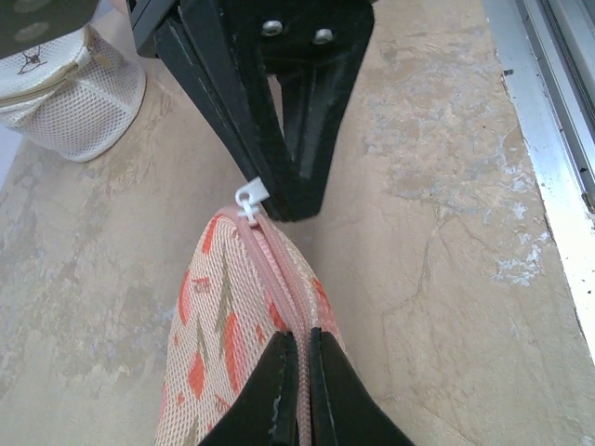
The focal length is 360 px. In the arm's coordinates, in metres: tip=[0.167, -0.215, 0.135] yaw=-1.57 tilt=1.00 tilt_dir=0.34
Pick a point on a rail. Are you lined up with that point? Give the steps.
Rail: pixel (549, 167)
Where the gripper would land if it went straight down: (416, 380)
Gap right in the image: about 0.091 m
Gap up in the image: about 0.108 m
Image right, in the arm's axes = (cos(yaw), sin(yaw)) = (cos(-1.57), sin(-1.57)) = (0.001, -1.000)
Image up, in the arm's axes = (-sin(yaw), cos(yaw)) = (1.000, 0.001)
Move = gap right * image right + gap up * image up = 0.091 * (0.001, -1.000) + 0.108 * (1.000, 0.001) = (0.108, -0.091) m
Goal = tip + move = (0.167, -0.215) + (0.108, -0.091) = (0.275, -0.306) m
Length of the move = sqrt(0.108^2 + (-0.091)^2) = 0.141 m
Lined up (within 0.02 m)? 0.141 >= 0.02, so no
